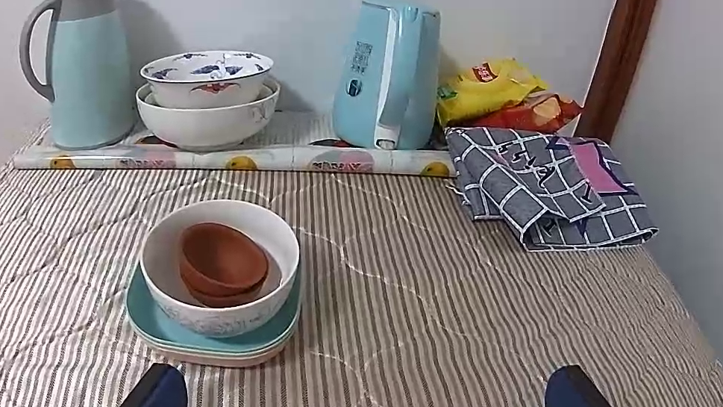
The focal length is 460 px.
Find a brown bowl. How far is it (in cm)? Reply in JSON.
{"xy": [222, 263], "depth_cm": 35.9}
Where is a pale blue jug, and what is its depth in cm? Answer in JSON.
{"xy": [383, 104], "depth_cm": 53.2}
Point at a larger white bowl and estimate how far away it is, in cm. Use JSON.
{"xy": [222, 128], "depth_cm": 51.9}
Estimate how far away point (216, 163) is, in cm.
53.5
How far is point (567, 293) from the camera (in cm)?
46.3
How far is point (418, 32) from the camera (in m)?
0.49
